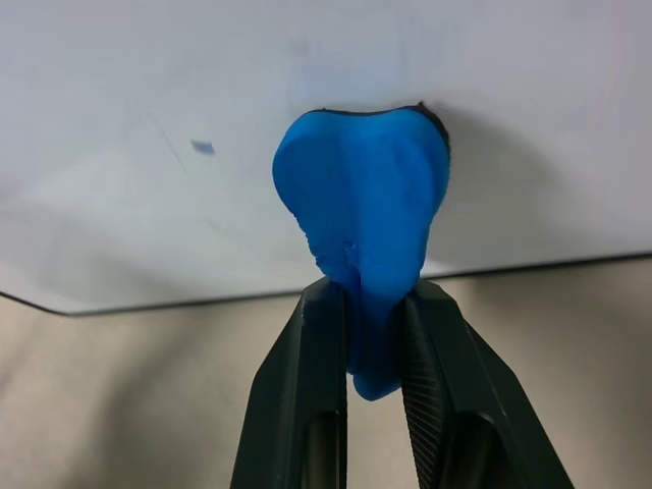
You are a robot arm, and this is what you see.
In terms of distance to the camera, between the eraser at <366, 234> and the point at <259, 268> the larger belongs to the point at <259, 268>.
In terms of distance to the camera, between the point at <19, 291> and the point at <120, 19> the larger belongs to the point at <19, 291>.
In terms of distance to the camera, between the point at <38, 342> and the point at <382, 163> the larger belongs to the point at <38, 342>.
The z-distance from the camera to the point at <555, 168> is nine centimetres.
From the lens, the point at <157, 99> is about eight centimetres away.
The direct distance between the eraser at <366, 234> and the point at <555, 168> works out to five centimetres.
